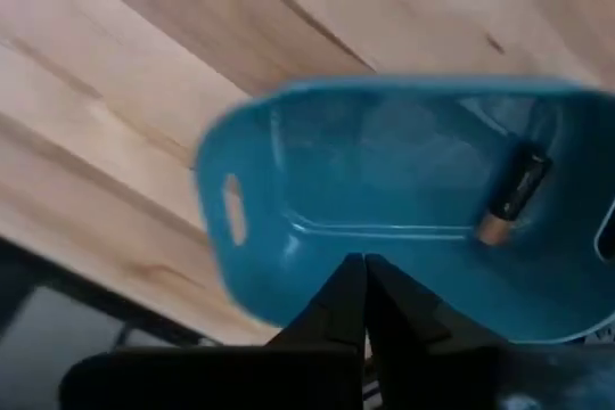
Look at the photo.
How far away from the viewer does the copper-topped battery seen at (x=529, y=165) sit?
Roughly 16.9 centimetres.
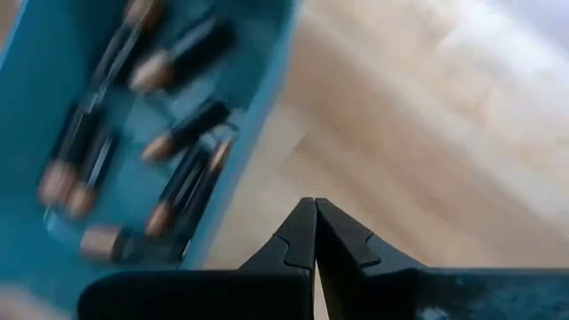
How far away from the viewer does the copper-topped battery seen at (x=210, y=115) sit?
Roughly 14.1 centimetres.
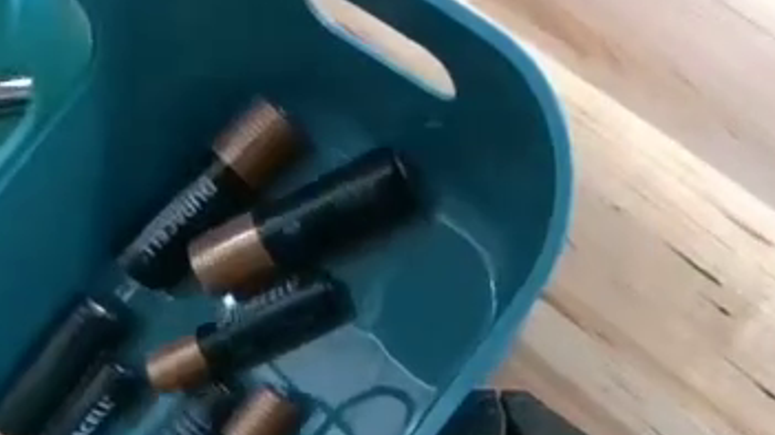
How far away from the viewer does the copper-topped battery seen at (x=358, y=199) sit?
Roughly 14.5 centimetres.
